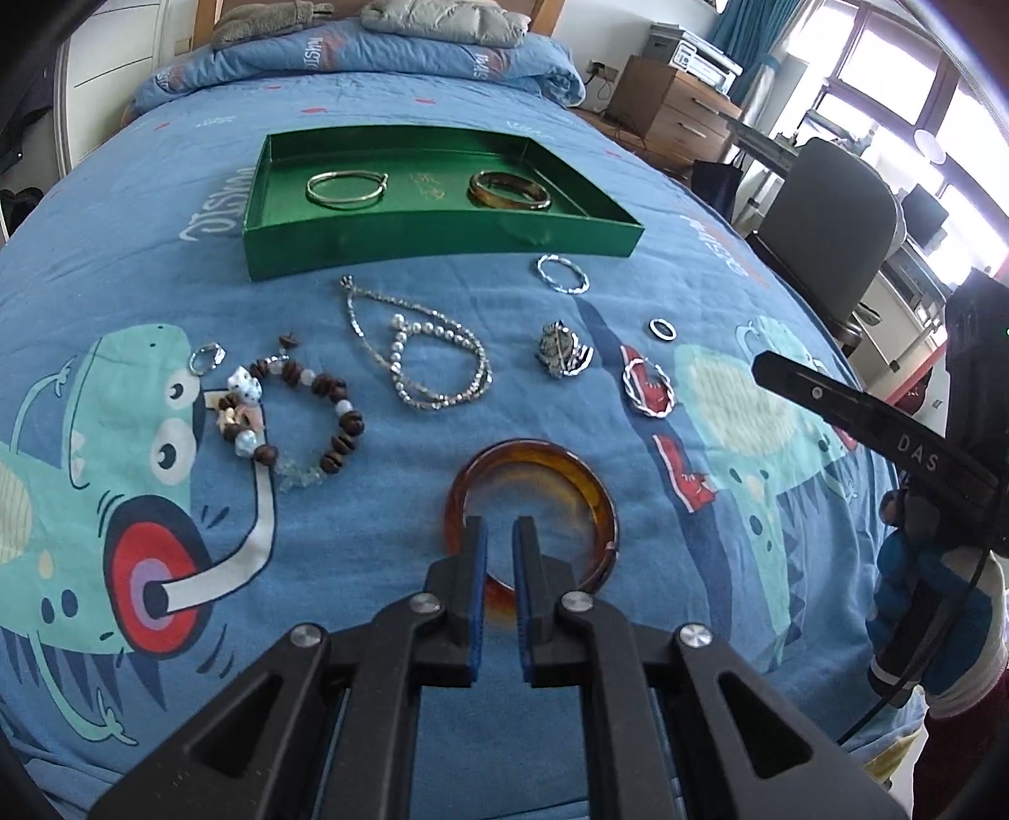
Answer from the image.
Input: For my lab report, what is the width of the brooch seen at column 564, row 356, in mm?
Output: 29 millimeters.
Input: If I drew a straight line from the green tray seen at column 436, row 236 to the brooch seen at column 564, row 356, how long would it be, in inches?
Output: 4.3 inches.
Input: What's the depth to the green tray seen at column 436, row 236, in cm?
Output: 21.8 centimeters.
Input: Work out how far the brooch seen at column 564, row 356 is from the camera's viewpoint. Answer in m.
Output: 0.201 meters.
